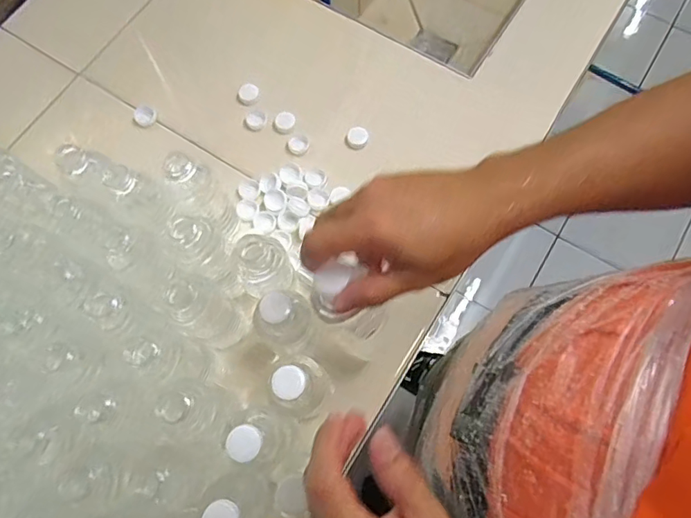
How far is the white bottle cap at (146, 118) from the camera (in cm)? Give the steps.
Opposite edges: (132, 116), (157, 116)
Real size ≈ 3.3 cm
Size in pixels = 157 - 132 = 25 px
Focal length ≈ 500 px
Distance from the camera = focal length × real size / size in pixels = 500 × 3.3 / 25 = 66.0 cm
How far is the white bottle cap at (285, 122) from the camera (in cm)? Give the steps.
Opposite edges: (273, 122), (295, 122)
Real size ≈ 3.0 cm
Size in pixels = 295 - 273 = 22 px
Distance from the camera = focal length × real size / size in pixels = 500 × 3.0 / 22 = 68.2 cm
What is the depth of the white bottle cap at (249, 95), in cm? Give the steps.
Opposite edges: (237, 94), (259, 94)
Real size ≈ 3.1 cm
Size in pixels = 259 - 237 = 22 px
Distance from the camera = focal length × real size / size in pixels = 500 × 3.1 / 22 = 70.5 cm
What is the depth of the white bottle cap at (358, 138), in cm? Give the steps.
Opposite edges: (345, 138), (368, 138)
Real size ≈ 3.1 cm
Size in pixels = 368 - 345 = 23 px
Distance from the camera = focal length × real size / size in pixels = 500 × 3.1 / 23 = 67.4 cm
